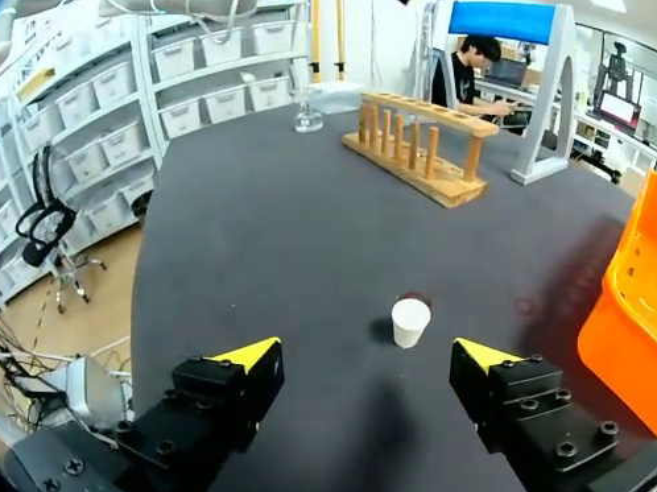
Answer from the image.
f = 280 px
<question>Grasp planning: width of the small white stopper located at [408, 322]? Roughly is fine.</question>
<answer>around 2 cm</answer>
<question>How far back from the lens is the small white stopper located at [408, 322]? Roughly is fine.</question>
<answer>around 15 cm</answer>
